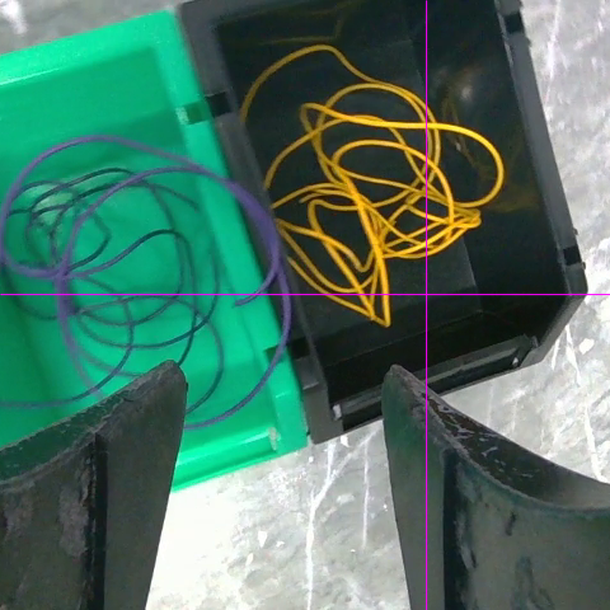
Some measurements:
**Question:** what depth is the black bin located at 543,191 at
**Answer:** 21 cm.

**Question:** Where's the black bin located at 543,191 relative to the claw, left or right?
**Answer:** Right.

